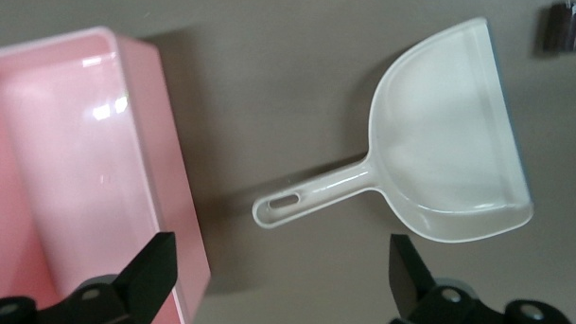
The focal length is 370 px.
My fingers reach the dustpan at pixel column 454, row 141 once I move 181 millimetres right, 11 millimetres up and 258 millimetres forward.
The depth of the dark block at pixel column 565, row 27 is 393 millimetres.
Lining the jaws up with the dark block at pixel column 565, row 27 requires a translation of 291 millimetres right and 139 millimetres up.
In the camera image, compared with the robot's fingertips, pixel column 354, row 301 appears lower.
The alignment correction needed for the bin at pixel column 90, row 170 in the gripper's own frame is 261 millimetres left and 30 millimetres down.
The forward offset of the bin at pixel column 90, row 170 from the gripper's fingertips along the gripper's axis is 291 millimetres.
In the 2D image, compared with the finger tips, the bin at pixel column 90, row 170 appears higher.
